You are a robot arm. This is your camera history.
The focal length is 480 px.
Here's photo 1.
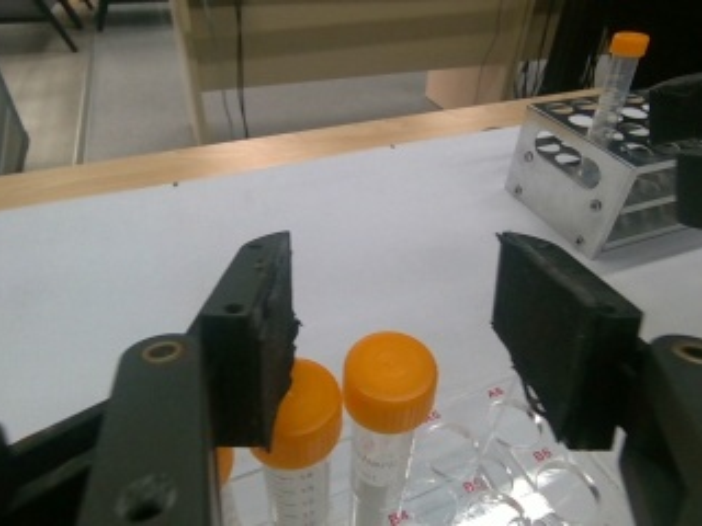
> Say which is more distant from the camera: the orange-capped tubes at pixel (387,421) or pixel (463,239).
Pixel (463,239), I'd say.
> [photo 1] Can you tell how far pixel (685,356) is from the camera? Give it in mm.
69mm, roughly.
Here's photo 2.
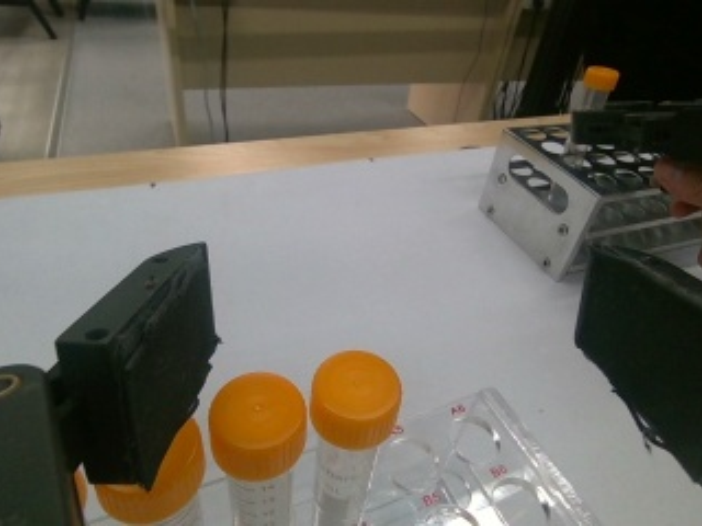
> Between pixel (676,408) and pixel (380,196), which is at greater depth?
Pixel (380,196), by depth.
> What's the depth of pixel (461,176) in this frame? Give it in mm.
455mm.
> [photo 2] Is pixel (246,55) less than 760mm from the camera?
No.
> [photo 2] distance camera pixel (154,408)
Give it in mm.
Around 70mm.
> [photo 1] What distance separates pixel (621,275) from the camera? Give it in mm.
The depth is 320mm.
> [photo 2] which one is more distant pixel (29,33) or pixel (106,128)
Pixel (29,33) is farther.
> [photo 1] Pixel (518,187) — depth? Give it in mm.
Somewhere near 386mm.
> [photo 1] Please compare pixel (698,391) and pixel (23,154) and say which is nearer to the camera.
The nearer one is pixel (698,391).
